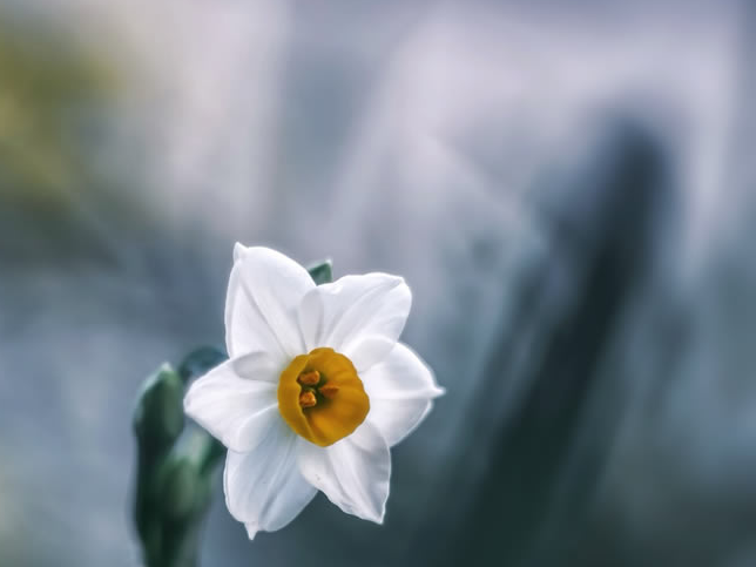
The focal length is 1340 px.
Prompt: 2 cm wide hole, the white narcissus flower pass or not
Response: No.

Prompt: Camera distance of the flower center?
Response: Around 20.4 cm.

Prompt: i wonder if the flower center is wider than 2.8 cm
Response: No.

